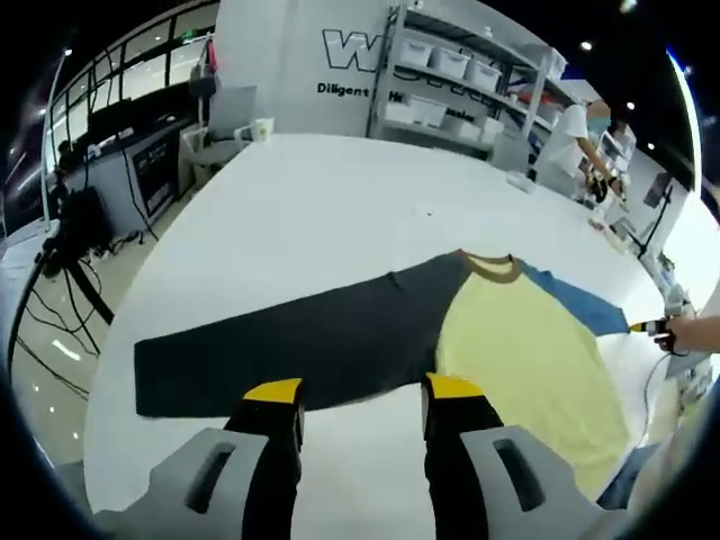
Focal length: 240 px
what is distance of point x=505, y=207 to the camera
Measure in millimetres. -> 590
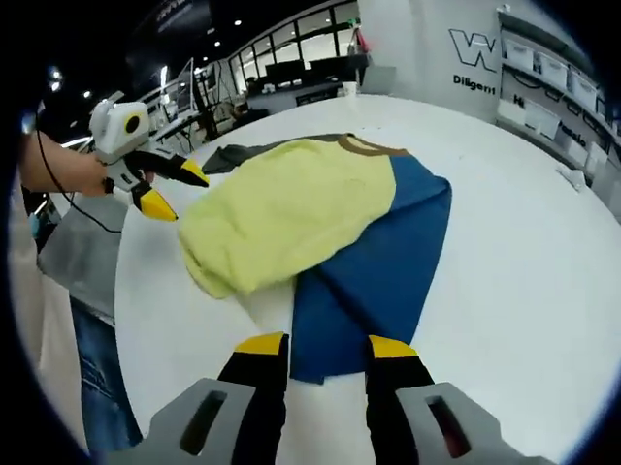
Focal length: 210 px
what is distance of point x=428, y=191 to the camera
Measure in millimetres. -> 224
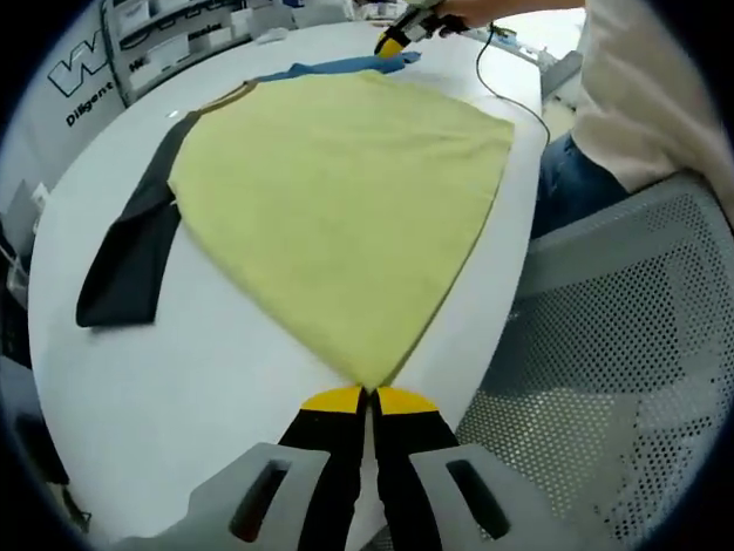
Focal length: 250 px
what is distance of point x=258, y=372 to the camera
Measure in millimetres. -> 124
